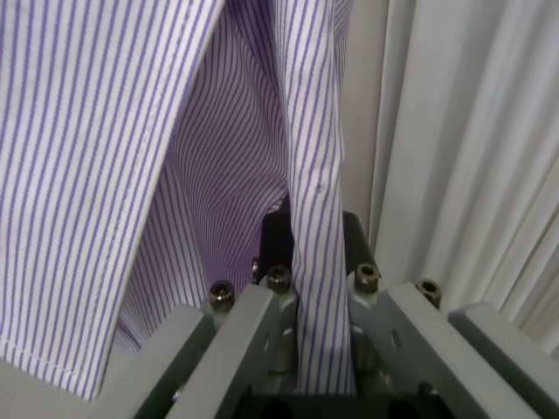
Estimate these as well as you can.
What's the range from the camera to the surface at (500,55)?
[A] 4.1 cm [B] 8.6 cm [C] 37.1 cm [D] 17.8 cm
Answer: [C]
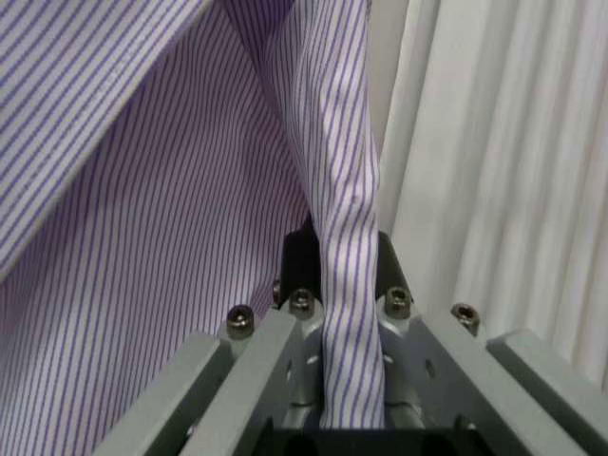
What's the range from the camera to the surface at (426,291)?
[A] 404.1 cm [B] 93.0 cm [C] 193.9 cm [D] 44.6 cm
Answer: [D]
